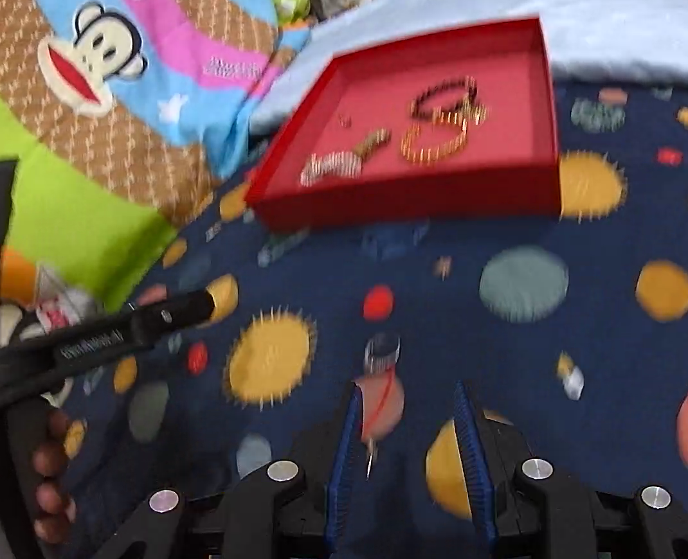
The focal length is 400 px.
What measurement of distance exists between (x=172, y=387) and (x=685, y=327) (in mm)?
325

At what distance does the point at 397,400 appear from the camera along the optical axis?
0.191m

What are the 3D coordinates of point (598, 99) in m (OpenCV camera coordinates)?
(0.236, -0.179, 0.298)

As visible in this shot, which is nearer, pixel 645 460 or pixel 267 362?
pixel 645 460

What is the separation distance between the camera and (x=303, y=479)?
75 mm

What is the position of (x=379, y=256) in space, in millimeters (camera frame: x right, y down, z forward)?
(24, -16, 264)

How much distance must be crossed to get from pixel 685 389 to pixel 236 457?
0.234 m

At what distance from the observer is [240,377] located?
248 millimetres

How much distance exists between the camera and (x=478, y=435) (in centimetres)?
8.5

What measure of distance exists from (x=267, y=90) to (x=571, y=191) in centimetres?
52.3

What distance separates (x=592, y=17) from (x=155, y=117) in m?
0.667

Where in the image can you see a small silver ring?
[383,351]

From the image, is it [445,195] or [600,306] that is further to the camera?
[445,195]

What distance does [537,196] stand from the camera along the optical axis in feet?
0.714

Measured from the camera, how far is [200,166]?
499mm

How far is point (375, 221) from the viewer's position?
286 mm

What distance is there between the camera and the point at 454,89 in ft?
1.165

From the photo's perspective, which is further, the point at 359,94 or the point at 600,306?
the point at 359,94
